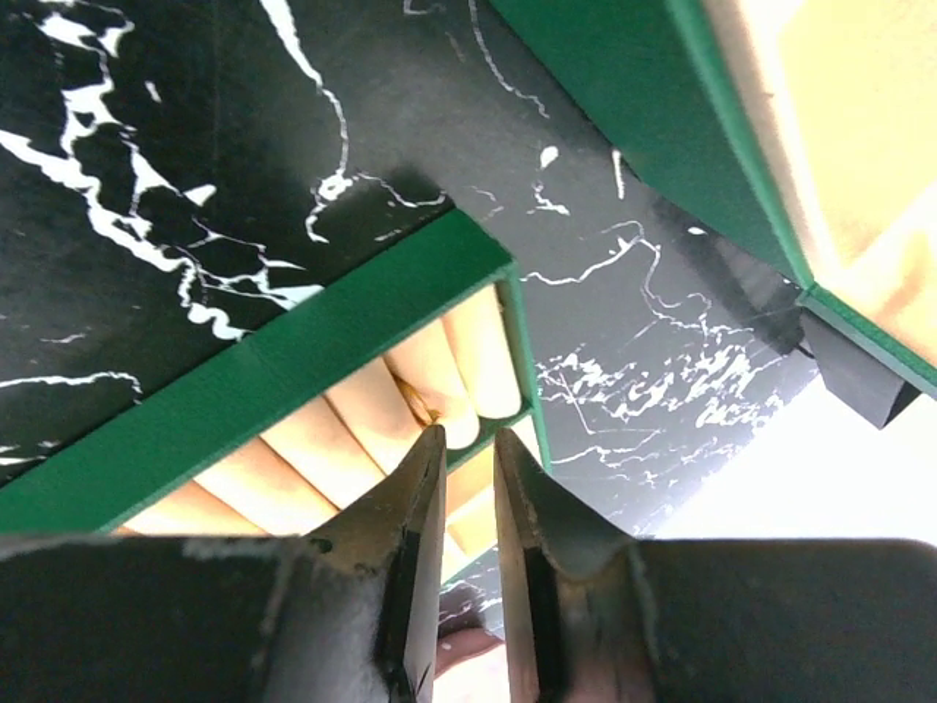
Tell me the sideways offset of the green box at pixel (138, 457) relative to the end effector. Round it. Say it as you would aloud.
seven centimetres to the left
